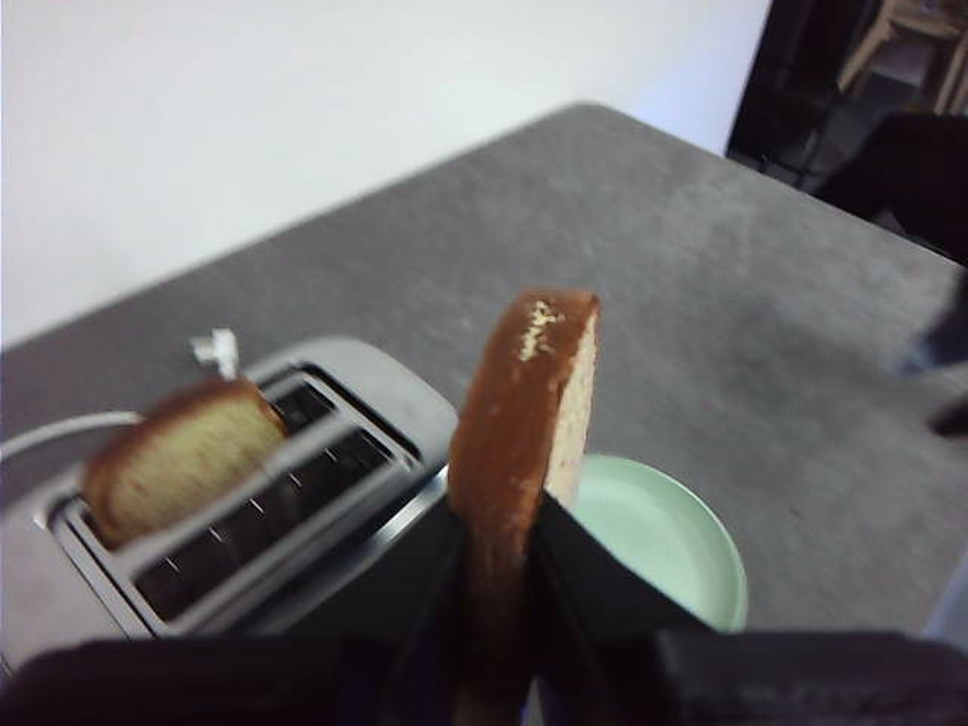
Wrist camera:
Prompt: Would swinging the camera left bring the toaster closer to the middle of the image?
Response: Yes.

Prompt: Is the toaster's pixel x-coordinate greater than half the image width?
Response: No.

